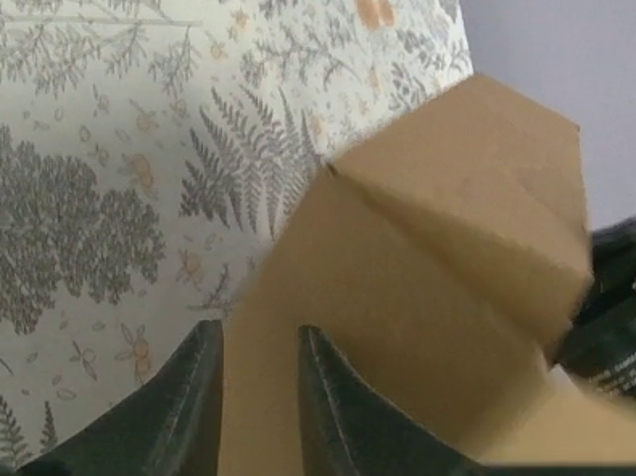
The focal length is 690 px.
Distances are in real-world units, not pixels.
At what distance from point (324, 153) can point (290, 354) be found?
375 millimetres

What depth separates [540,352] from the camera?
0.457ft

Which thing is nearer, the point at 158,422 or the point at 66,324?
the point at 158,422

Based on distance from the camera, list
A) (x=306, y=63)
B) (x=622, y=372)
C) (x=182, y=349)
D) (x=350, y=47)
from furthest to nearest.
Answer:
(x=350, y=47)
(x=306, y=63)
(x=622, y=372)
(x=182, y=349)

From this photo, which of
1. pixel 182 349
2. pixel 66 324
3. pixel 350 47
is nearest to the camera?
pixel 182 349

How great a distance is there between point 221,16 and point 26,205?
202 millimetres

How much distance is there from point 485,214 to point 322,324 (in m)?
0.042

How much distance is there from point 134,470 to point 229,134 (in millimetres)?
367

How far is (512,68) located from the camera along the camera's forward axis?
0.864 meters

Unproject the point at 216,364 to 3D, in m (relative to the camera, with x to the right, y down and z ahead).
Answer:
(-0.019, 0.023, 0.124)

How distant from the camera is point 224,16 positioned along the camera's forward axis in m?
0.445

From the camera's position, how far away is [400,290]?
0.144 m

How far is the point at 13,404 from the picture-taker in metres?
0.276

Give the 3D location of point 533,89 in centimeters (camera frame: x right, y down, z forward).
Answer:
(25.8, -17.9, 85.3)

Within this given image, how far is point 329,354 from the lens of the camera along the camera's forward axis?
0.407 ft

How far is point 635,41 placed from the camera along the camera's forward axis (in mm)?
792

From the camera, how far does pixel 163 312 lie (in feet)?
1.163

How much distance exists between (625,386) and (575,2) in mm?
593

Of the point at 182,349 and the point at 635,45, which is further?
the point at 635,45

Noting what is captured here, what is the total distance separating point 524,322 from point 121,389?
0.233 meters

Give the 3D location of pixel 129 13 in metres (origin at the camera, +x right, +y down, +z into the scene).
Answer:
(-0.103, -0.123, 0.373)

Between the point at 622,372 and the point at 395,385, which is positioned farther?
the point at 622,372

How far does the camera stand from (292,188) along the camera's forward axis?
473 mm
